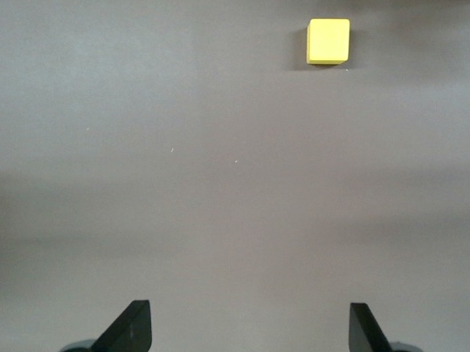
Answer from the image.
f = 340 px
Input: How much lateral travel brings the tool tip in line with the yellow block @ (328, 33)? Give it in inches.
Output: Right by 3.2in.
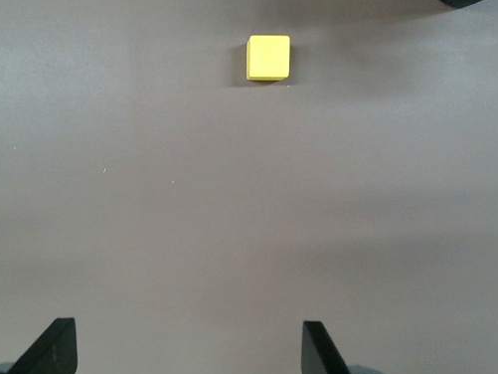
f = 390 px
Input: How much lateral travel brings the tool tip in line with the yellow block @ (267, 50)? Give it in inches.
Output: Right by 2.9in.
